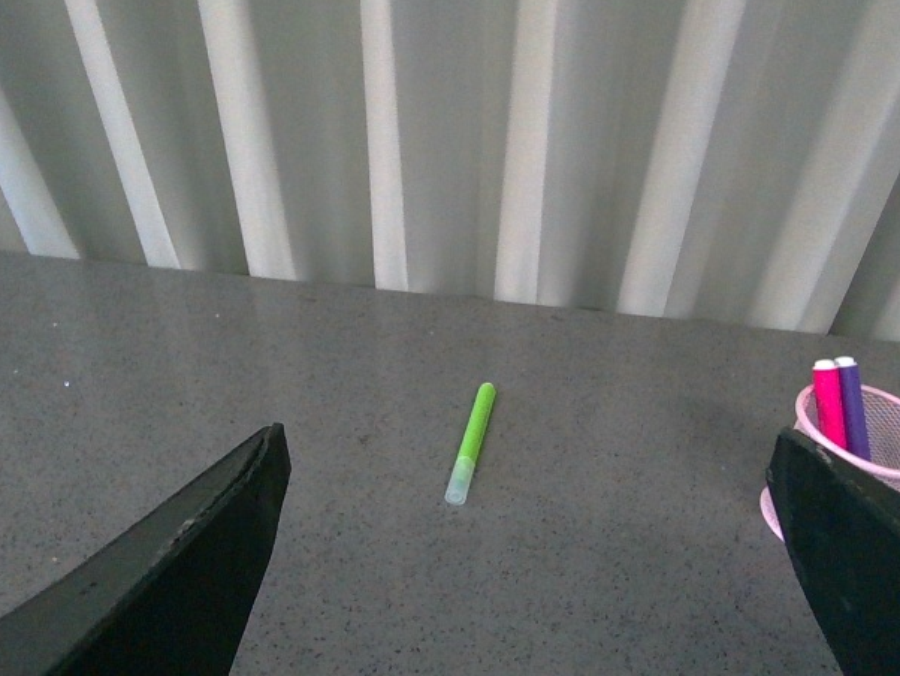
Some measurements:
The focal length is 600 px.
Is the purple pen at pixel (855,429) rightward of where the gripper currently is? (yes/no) Yes.
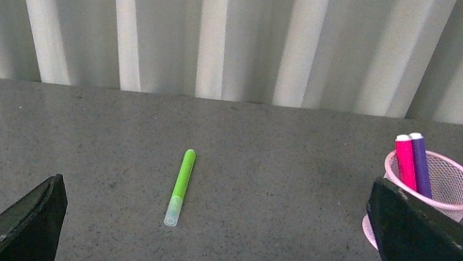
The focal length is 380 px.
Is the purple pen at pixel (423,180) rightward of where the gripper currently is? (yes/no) Yes.
